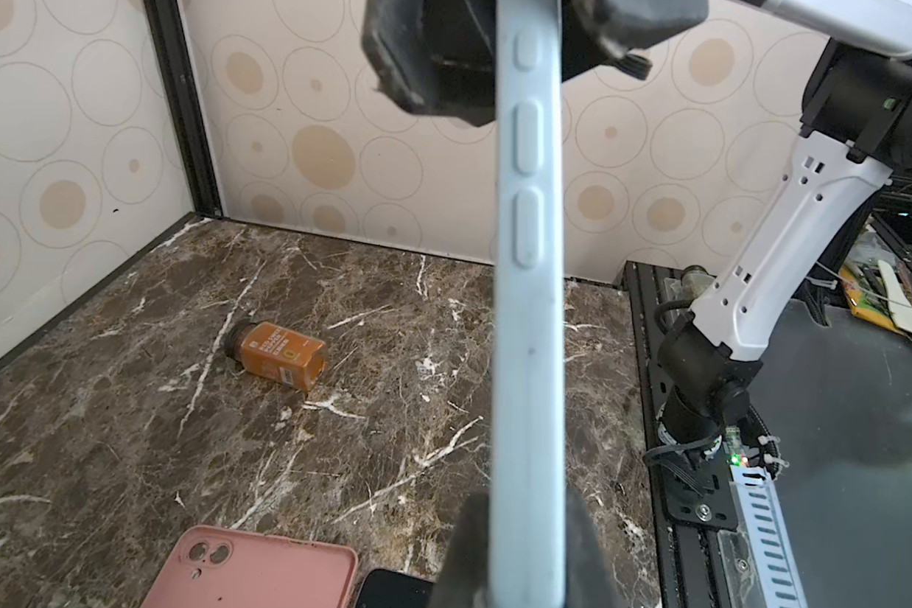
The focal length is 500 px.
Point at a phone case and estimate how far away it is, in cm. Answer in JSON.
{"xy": [250, 592], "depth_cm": 39.5}
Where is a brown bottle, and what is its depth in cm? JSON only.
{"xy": [274, 353], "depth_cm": 53.9}
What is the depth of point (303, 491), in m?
0.47
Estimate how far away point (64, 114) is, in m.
0.61
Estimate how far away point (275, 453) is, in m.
0.49
